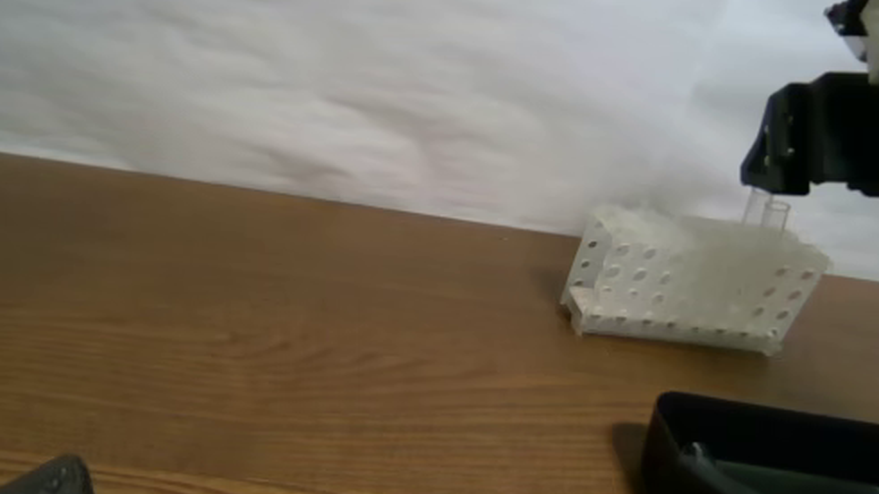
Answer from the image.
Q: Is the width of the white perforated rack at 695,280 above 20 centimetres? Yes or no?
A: no
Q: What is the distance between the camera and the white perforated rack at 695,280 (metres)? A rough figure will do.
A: 0.46 metres
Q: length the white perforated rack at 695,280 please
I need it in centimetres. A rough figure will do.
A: 19 centimetres
